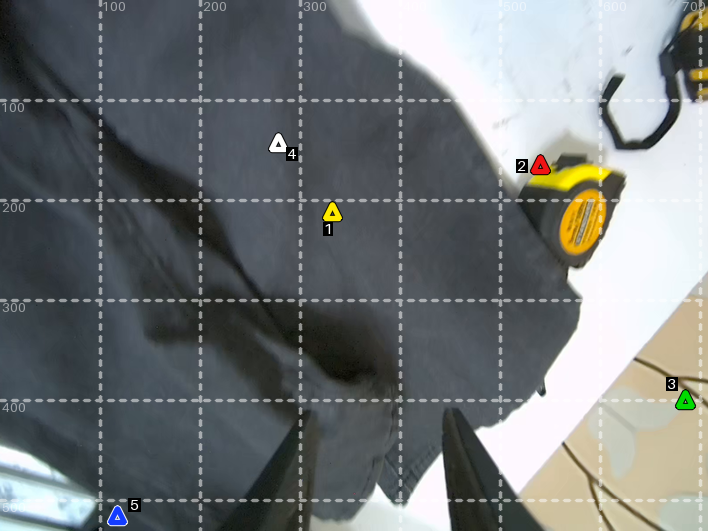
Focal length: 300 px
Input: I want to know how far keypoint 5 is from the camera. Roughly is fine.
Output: Somewhere near 212 mm.
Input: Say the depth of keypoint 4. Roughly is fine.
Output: I'd say 152 mm.
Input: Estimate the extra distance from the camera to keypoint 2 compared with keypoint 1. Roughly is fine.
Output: It's 38 mm deeper.
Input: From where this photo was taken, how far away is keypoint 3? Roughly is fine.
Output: Estimated at 279 mm.
